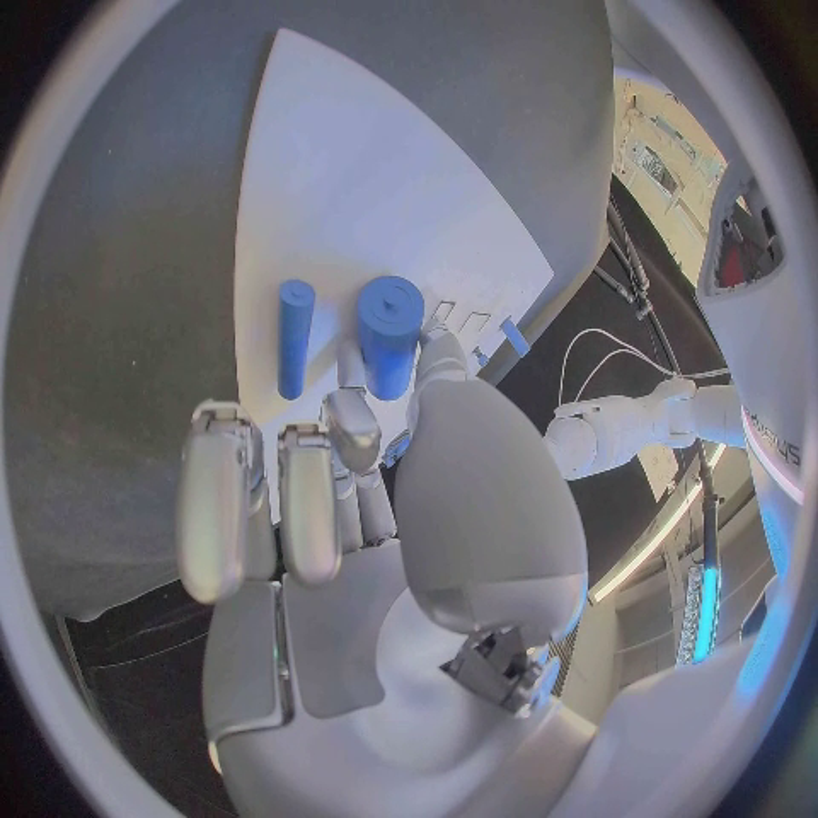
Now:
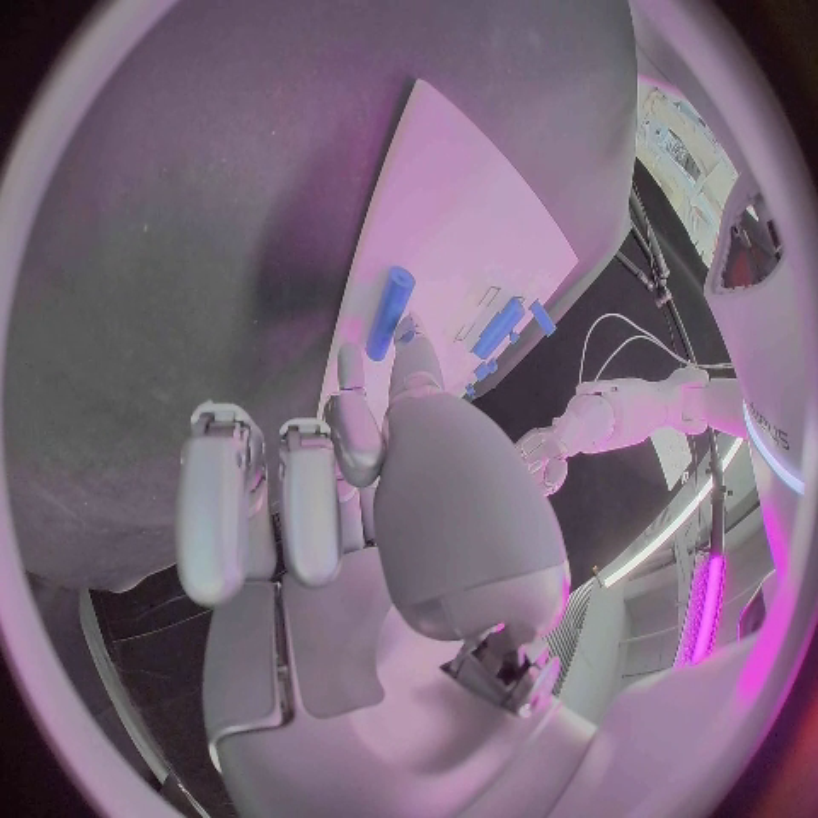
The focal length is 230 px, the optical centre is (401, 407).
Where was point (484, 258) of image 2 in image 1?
[432, 264]
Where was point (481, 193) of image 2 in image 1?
[413, 173]
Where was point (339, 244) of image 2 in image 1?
[213, 255]
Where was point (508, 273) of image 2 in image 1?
[469, 286]
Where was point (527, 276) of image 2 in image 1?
[494, 291]
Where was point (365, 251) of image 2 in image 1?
[245, 260]
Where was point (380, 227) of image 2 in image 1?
[260, 226]
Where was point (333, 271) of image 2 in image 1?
[213, 291]
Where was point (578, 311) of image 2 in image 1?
[555, 330]
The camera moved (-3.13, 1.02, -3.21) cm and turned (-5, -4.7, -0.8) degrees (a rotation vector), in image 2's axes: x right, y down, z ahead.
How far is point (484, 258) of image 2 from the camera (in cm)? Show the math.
Match in image 1: (432, 264)
Lens distortion: too large to triangulate
Estimated depth ≈ 14.8 cm
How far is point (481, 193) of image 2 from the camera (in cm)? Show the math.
Match in image 1: (413, 173)
Lens distortion: too large to triangulate
Estimated depth ≈ 10.0 cm
